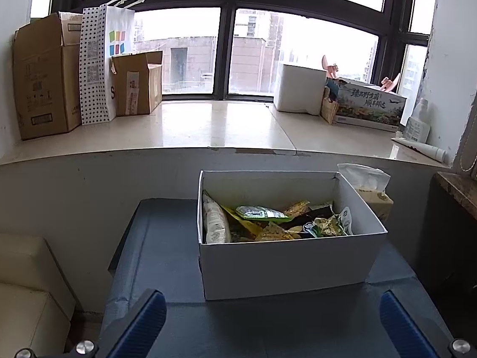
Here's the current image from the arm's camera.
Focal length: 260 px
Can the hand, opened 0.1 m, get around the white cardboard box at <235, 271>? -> No
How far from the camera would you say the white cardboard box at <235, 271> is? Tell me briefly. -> 0.356 m from the camera.
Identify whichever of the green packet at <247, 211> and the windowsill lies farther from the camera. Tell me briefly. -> The windowsill is farther.
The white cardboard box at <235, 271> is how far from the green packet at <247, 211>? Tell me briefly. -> Somewhere around 0.118 m.
